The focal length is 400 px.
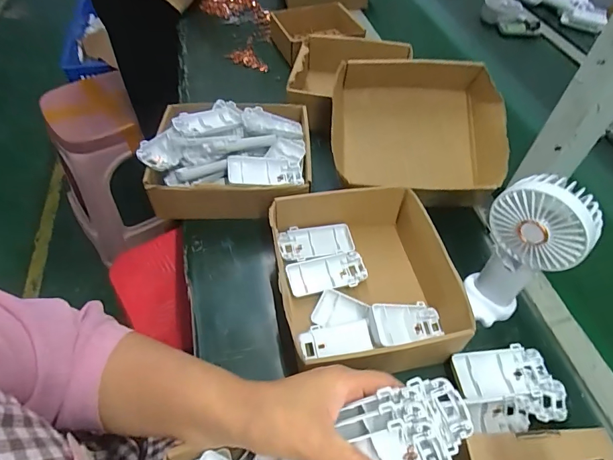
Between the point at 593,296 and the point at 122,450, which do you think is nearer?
the point at 122,450

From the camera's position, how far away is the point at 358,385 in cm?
29.1

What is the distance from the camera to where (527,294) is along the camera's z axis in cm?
48.4

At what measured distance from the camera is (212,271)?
0.505 meters

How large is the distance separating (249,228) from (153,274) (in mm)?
345

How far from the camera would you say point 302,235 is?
529mm

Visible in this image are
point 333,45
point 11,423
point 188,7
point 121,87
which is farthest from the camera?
point 121,87

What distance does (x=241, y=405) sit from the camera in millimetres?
289

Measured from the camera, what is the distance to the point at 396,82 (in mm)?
601

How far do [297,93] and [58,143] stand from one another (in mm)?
799

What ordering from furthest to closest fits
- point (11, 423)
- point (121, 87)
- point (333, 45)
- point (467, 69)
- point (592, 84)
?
point (121, 87) > point (333, 45) > point (467, 69) > point (592, 84) > point (11, 423)

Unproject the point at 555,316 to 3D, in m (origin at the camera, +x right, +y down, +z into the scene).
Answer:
(0.293, 0.101, 0.473)

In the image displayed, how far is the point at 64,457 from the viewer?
25.4 centimetres

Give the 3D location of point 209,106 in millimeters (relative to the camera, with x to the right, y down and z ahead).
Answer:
(-142, -180, 589)

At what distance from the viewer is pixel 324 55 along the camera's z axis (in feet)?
2.634

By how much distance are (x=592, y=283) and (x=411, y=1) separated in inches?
40.70

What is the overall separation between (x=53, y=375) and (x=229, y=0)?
977mm

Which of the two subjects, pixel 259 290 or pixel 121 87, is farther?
pixel 121 87

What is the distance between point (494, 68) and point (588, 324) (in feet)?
2.557

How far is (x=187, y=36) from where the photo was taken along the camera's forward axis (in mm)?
918

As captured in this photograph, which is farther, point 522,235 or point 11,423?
point 522,235

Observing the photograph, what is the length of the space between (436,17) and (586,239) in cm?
110.4

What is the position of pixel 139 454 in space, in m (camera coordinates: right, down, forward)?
(-0.181, 0.243, 0.435)
